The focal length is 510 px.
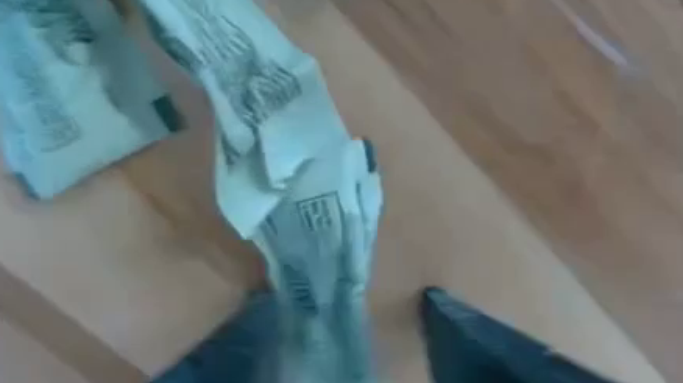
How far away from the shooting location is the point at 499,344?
3.10 inches

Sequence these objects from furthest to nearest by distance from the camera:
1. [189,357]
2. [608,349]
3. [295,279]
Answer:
[608,349] > [295,279] > [189,357]

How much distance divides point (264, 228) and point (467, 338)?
0.133 ft

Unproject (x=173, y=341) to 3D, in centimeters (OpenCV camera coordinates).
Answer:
(-3.7, 3.3, 10.7)

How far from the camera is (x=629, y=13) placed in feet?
0.304

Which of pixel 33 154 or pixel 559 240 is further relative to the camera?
pixel 559 240

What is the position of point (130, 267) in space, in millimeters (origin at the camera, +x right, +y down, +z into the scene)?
(-43, 15, 100)

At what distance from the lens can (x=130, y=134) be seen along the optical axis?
89mm

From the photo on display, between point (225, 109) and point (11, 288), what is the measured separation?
0.204ft

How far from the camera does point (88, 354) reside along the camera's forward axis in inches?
4.21

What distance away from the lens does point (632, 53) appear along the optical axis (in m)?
0.095

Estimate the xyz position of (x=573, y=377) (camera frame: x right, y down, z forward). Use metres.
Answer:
(0.031, 0.025, 0.068)

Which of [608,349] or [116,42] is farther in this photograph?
[608,349]

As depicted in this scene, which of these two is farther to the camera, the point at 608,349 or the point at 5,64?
the point at 608,349

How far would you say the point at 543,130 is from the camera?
10.0cm

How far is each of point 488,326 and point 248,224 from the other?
45 mm

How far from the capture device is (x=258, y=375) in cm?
7.5

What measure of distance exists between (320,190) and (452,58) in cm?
3.4

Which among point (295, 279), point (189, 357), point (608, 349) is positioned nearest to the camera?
point (189, 357)

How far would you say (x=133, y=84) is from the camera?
0.088 metres

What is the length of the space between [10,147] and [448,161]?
0.081 metres

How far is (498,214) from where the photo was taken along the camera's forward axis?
0.105 m

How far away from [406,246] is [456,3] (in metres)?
0.047
